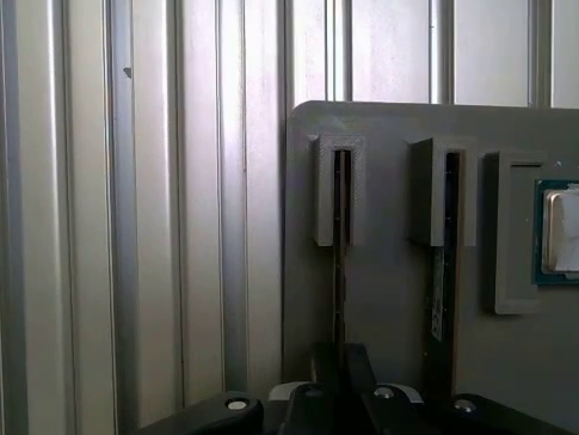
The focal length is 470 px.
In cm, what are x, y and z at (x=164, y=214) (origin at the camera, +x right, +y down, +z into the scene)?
(-4.5, -0.1, 17.1)

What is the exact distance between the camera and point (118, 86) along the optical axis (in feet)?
0.55

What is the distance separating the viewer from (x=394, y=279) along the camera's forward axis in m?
0.17

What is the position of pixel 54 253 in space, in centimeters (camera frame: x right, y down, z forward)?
(-8.4, 1.3, 17.0)

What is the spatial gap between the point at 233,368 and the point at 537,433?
10.9 cm

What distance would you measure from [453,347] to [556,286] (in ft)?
0.18

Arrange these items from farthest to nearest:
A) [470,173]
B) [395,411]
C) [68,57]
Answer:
[68,57] → [470,173] → [395,411]

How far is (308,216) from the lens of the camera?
168 millimetres

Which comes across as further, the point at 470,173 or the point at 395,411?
the point at 470,173

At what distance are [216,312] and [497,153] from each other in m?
0.12

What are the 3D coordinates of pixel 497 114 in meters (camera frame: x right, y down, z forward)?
(0.076, -0.038, 0.169)

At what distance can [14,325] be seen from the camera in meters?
0.17

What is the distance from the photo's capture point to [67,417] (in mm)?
173

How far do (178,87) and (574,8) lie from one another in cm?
15.3

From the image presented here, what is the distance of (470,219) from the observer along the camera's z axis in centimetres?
14.8

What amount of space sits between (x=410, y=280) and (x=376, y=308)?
0.63 inches

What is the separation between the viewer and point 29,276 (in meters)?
0.17

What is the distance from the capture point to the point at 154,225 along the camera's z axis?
0.17 m

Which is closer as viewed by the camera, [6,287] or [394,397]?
[394,397]

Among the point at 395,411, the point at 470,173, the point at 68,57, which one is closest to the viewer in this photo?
the point at 395,411

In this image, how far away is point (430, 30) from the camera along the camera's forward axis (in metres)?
0.17

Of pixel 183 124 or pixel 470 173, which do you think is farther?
pixel 183 124

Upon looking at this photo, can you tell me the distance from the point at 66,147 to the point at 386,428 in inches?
5.55
